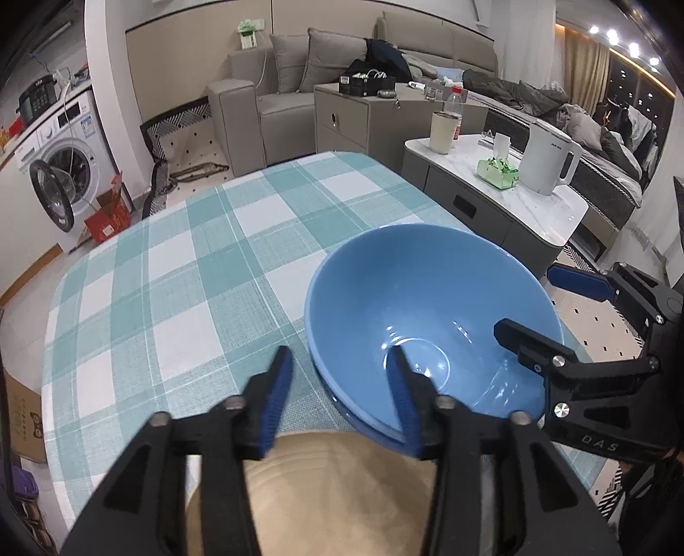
Which lies at a shorter distance from the camera: the beige plate at x=342, y=479 or the blue bowl at x=428, y=307? Answer in JSON. -> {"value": "beige plate"}
What distance is the teal-and-white checked cloth at x=179, y=278 from the camera at, in centimeters? Answer in JSON. -> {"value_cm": 29}
is the point at x=305, y=352 nearer to camera compared to the point at x=393, y=146
Answer in JSON. -> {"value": true}
Which of these two is further from the camera: the point at x=299, y=73, the point at x=334, y=481? Answer in JSON. -> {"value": "point at x=299, y=73"}
Would the point at x=381, y=288 be farther from the viewpoint than the point at x=428, y=446? Answer in JSON. -> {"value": true}
Measure the point at x=305, y=352 to the teal-and-white checked cloth at x=179, y=278, straight line. Use centimeters. Answer in JSON. -> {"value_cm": 19}
From this vantage point, how far off is the point at x=255, y=502, in centimeters? Answer in JSON. -> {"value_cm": 14}
Now find how far the beige plate at x=342, y=479 is from the blue bowl at x=428, y=307. Use centimeters. Answer in JSON. -> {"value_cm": 16}
